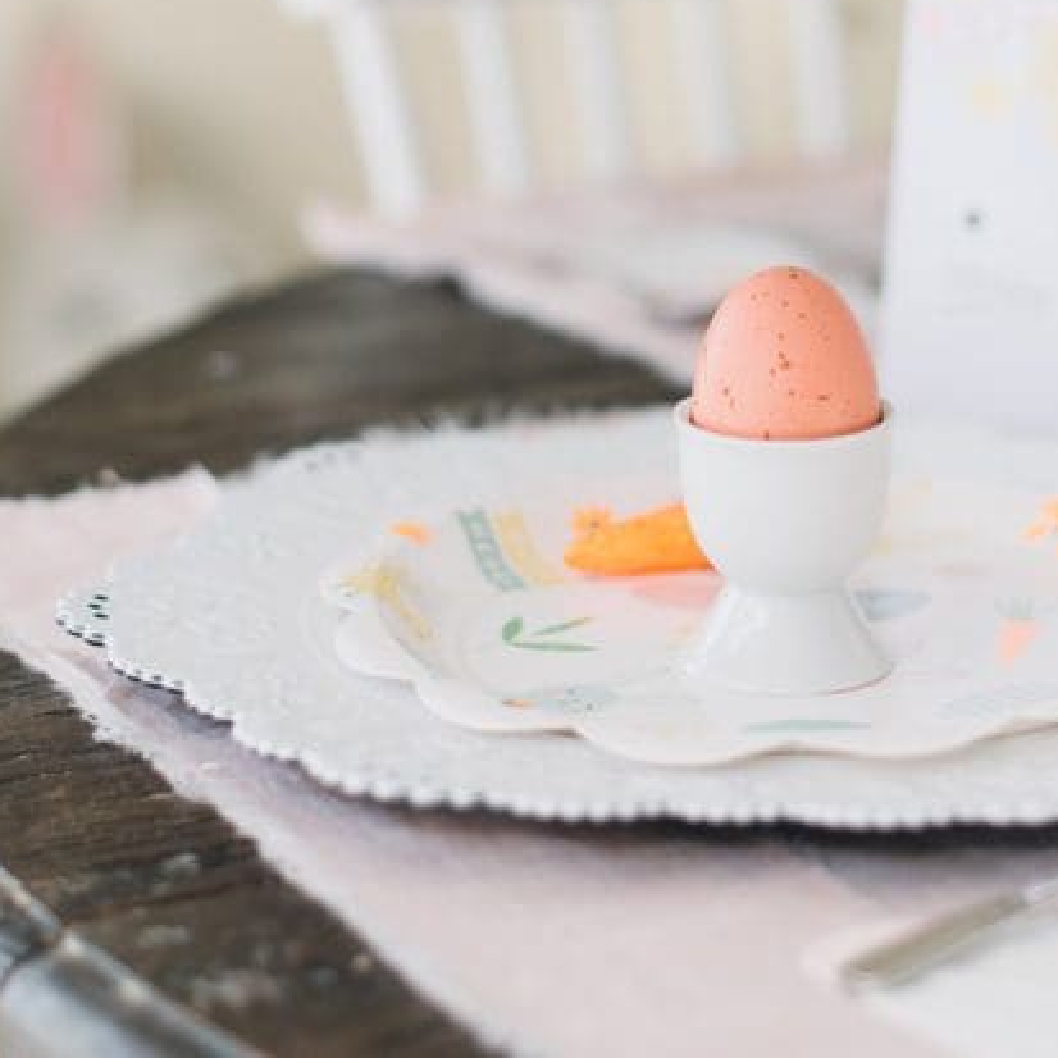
How far does the white doily under plate at (388, 746) lie from the point of view of this shot? -> 96.5 cm.
Check the length of the white ceramic egg cup. -> 5.6 cm.
What is the Euclidean distance between the white doily under plate at (388, 746) and the white ceramic egg cup at (785, 554)? -> 10.1 cm.
